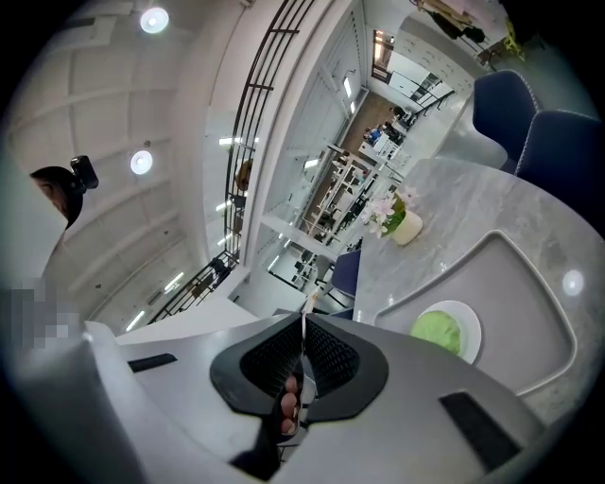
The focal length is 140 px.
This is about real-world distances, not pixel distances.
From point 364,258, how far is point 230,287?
171.65 inches

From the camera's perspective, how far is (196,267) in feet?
21.20

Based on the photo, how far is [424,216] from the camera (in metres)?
0.40

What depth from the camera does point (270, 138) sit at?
2161mm

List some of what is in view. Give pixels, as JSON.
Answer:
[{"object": "vegetable", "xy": [437, 332]}]

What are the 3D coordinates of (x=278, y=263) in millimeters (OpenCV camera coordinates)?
(-1017, 798, 5794)

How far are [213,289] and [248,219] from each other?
106.00 inches

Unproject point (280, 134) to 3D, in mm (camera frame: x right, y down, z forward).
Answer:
(-393, -1904, 2091)

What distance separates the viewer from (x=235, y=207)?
12.478 ft

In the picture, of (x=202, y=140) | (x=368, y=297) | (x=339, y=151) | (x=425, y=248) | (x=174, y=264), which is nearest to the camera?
(x=425, y=248)

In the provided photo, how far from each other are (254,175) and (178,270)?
6305 mm

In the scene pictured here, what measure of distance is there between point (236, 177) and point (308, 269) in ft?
13.22

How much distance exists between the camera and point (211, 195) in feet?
14.73

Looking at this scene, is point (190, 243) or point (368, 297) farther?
point (190, 243)

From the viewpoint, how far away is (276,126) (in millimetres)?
2001

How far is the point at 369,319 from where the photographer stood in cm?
41.6

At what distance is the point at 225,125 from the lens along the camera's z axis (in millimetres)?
3176

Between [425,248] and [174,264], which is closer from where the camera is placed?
[425,248]
